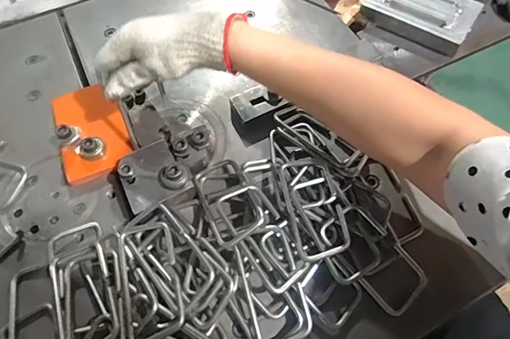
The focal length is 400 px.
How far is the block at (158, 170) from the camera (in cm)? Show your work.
Endpoints: (121, 189), (212, 139)
True span: about 11.1 cm
Span in pixels = sqrt((212 - 121)^2 + (189 - 139)^2) = 104 px
Distance = focal length * true span / span in pixels = 400 * 11.1 / 104 = 42.7 cm
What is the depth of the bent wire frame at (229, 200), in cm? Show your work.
Endpoints: (206, 168), (250, 235)
True span: about 8.2 cm
Span in pixels = sqrt((250 - 206)^2 + (235 - 168)^2) = 80 px
Distance = focal length * true span / span in pixels = 400 * 8.2 / 80 = 41.0 cm
